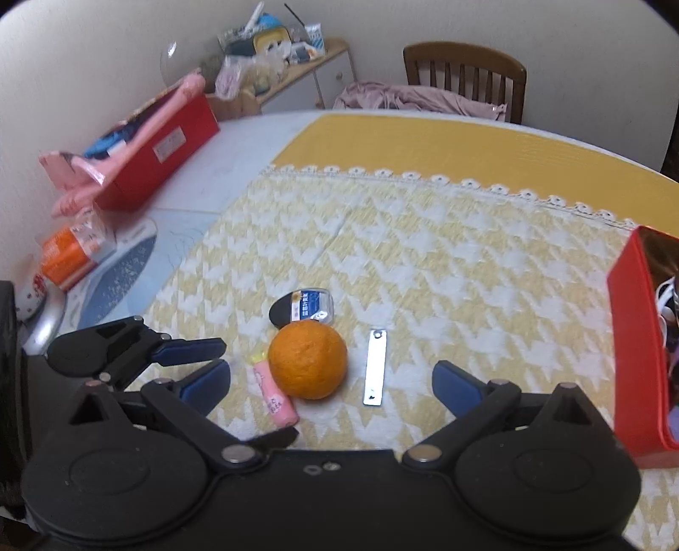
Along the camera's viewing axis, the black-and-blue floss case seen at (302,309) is 25.1 cm out.
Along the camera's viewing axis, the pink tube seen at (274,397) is 21.0 cm out.
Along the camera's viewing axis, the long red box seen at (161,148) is 49.3 cm out.
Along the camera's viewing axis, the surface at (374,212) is 32.4 cm out.
